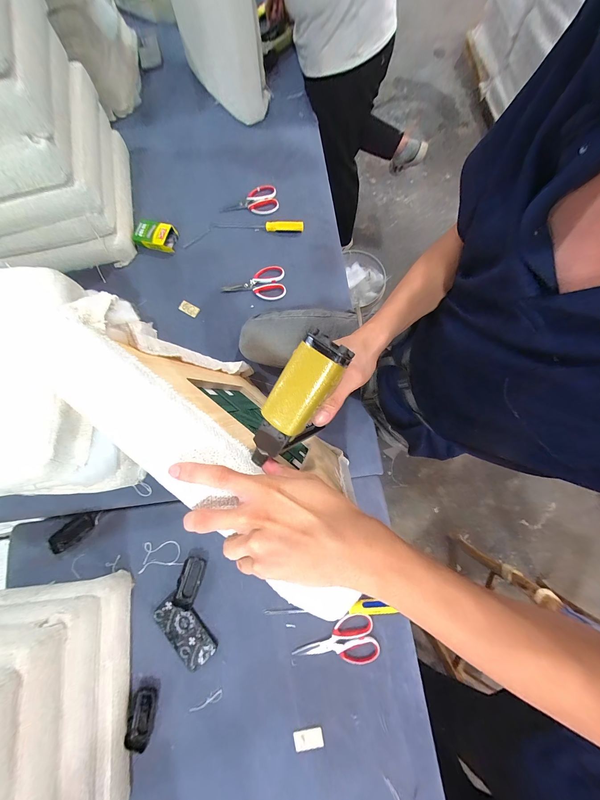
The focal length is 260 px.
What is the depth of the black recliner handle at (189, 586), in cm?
62.9
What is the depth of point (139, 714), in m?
0.571
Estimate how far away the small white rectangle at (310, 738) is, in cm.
57.0
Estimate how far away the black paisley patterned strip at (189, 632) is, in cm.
61.4
